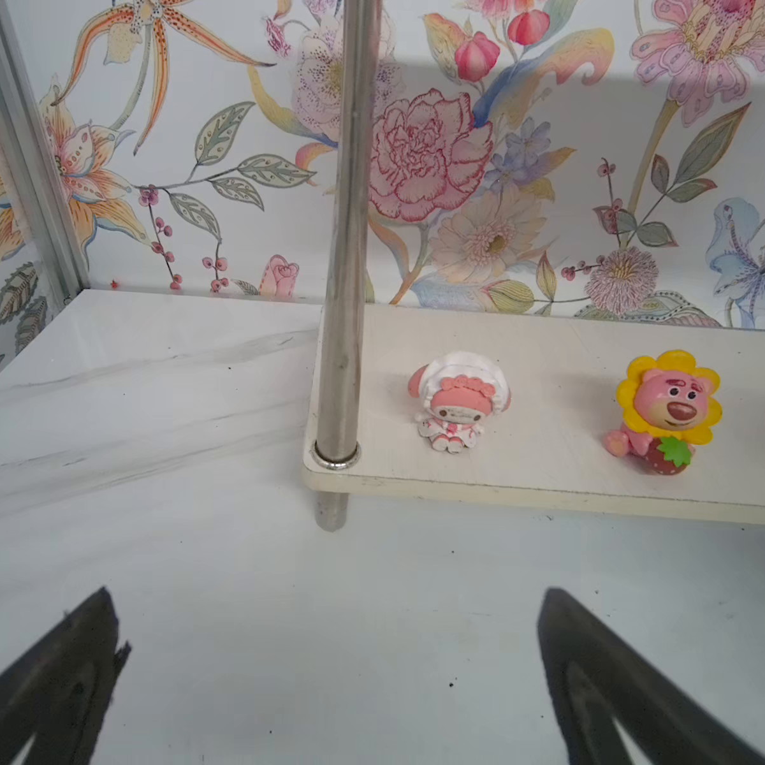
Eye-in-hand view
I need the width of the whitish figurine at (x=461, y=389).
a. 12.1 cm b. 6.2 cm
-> b.
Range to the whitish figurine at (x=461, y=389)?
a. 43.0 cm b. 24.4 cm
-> b.
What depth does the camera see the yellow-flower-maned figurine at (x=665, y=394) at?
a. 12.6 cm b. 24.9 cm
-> b.
